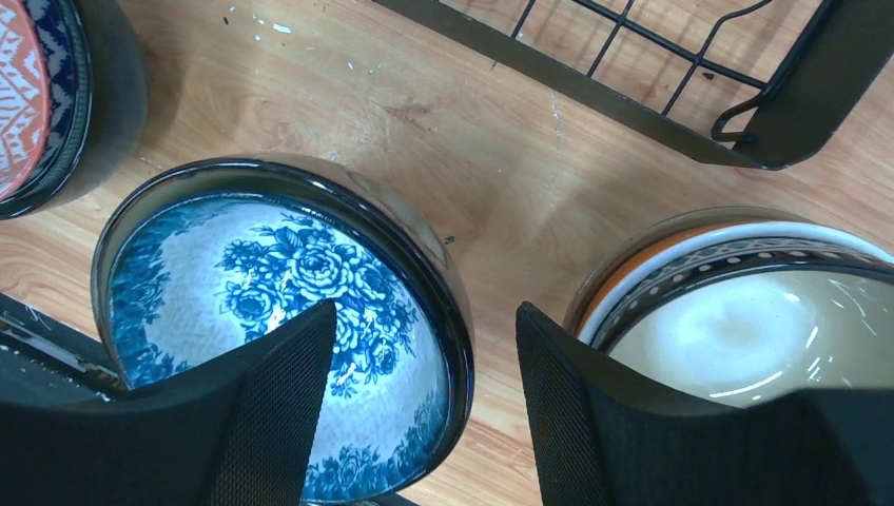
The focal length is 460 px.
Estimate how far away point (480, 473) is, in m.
0.263
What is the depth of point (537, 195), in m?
0.225
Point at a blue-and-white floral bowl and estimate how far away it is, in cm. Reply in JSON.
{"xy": [247, 237], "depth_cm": 16.4}
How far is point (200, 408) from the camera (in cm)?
6.9
